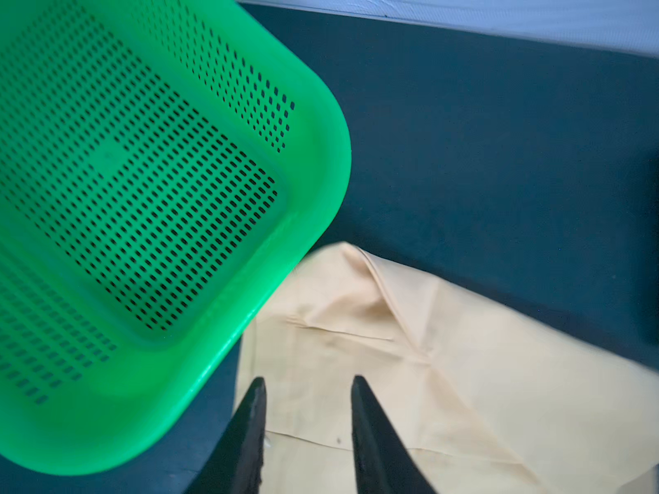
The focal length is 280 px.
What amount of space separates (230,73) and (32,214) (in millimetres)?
218

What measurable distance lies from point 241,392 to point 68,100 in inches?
11.96

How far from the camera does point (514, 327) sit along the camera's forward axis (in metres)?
0.28

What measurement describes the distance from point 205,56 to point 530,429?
42.0cm

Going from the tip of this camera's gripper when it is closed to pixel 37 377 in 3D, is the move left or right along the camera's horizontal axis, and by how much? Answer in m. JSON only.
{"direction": "left", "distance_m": 0.178}

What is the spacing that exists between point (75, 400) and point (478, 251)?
34.4cm

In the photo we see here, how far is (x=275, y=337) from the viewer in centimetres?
25.6

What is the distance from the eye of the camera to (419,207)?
283 mm

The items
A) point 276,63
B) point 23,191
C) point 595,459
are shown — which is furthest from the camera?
point 595,459

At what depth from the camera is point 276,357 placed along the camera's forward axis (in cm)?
25.5

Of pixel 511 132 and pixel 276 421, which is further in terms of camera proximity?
pixel 511 132

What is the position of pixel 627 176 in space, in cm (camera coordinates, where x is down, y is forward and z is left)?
(-6.9, 31.3, -31.1)

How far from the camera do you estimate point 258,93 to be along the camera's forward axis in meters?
0.20

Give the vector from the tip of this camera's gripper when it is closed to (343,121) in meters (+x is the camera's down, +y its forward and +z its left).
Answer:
(-0.125, 0.086, -0.016)

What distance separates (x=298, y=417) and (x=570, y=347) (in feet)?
0.89

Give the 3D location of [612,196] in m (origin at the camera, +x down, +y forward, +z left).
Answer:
(-0.050, 0.310, -0.293)

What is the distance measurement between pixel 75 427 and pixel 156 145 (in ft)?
0.70

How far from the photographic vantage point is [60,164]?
0.24 metres

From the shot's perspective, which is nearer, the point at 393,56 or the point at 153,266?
the point at 153,266

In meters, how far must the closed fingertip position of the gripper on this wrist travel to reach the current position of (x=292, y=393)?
0.18

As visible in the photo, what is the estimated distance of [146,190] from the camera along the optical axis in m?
0.24

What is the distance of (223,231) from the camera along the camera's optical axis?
9.95 inches

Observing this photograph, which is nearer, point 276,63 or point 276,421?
point 276,63

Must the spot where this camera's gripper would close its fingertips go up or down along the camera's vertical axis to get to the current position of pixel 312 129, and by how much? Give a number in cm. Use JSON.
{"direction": "up", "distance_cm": 12.6}

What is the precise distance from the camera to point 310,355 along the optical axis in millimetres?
258

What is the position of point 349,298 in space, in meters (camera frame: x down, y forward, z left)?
(0.045, 0.262, -0.018)

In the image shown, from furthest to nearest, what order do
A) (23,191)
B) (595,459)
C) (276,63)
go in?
(595,459) → (23,191) → (276,63)
